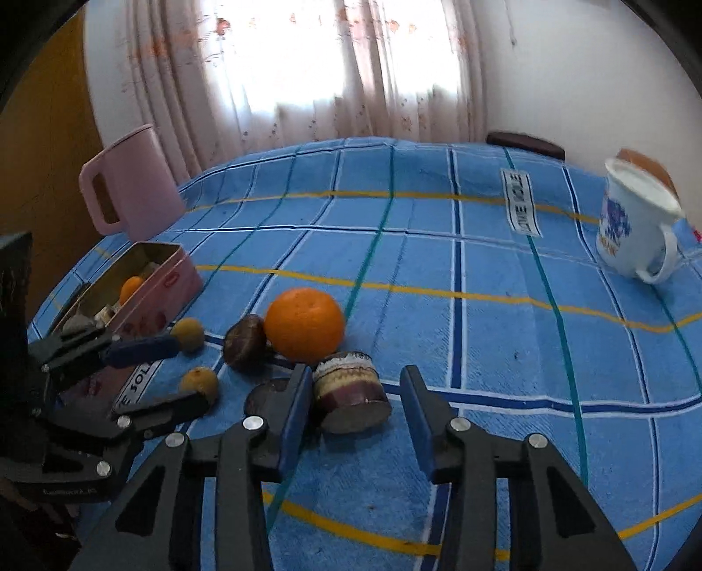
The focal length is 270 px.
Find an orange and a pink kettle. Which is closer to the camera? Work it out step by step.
Orange: at (303, 324), depth ≈ 14.4 cm
Pink kettle: at (140, 183), depth ≈ 33.5 cm
Depths: 14.4 < 33.5
Answer: orange
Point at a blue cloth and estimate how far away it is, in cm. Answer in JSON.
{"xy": [466, 310], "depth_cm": 16.9}
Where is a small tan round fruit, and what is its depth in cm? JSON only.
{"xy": [188, 330], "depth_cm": 17.0}
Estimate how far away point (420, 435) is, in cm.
8.0
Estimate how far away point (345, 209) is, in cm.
29.9
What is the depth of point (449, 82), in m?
1.35
